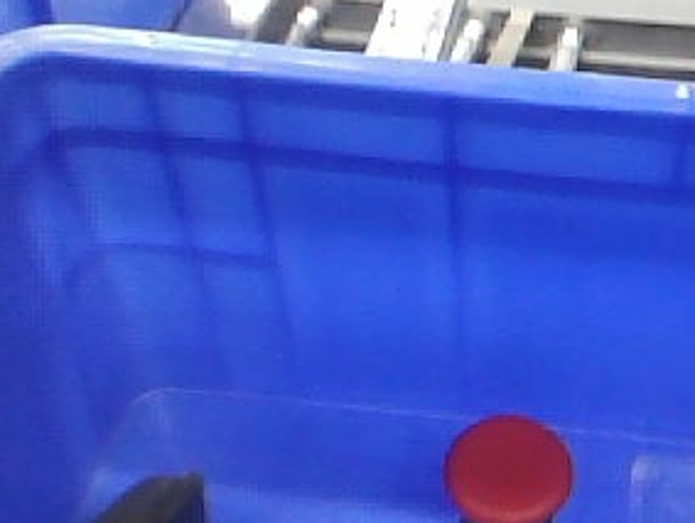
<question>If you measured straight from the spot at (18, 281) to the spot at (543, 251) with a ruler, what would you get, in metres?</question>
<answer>0.164 metres</answer>
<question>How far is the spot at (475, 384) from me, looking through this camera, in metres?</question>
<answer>0.438 metres</answer>
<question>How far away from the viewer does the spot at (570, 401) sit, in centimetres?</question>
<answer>43.2 centimetres</answer>
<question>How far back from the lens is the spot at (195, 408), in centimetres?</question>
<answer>47.3 centimetres</answer>
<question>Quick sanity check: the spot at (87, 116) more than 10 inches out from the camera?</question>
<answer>yes</answer>
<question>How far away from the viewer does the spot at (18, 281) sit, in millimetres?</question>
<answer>397 millimetres</answer>
